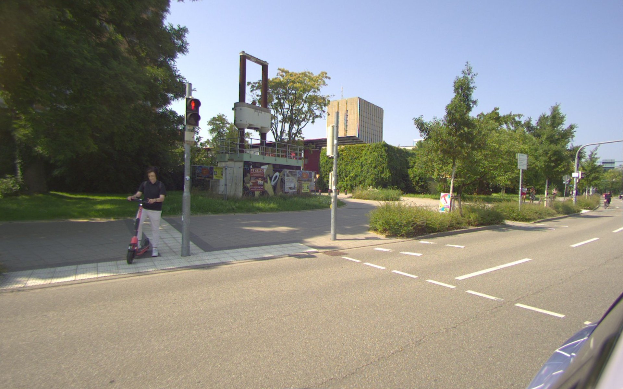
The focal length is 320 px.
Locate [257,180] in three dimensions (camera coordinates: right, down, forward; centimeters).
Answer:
(-265, -56, 1722)

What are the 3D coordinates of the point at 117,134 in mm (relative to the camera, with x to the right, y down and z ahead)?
(-7897, -2272, 13411)

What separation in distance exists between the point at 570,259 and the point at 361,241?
4651 millimetres

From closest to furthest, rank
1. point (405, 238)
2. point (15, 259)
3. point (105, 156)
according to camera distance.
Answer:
point (15, 259) → point (405, 238) → point (105, 156)

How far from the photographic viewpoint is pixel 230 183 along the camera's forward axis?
60.8 feet

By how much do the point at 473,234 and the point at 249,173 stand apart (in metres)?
11.4

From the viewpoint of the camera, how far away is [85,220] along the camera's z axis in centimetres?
1013

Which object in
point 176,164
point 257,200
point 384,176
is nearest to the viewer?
point 257,200

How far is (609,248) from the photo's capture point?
8353 mm

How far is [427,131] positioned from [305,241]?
7.32 metres

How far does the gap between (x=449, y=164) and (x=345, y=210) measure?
18.0 m

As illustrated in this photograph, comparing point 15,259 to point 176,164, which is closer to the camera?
point 15,259

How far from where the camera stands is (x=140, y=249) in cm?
641

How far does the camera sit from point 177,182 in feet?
80.4

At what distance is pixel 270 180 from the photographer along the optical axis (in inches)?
752

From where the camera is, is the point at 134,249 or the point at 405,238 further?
the point at 405,238

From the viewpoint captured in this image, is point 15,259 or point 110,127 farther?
point 110,127

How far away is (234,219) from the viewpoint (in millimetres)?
11533

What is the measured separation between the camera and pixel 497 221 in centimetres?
1403

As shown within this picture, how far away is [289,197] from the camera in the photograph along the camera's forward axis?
60.3 feet

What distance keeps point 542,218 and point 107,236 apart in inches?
754

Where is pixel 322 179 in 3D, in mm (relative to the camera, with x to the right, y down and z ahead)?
(1945, -1360, 40618)

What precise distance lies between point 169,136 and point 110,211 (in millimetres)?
5219
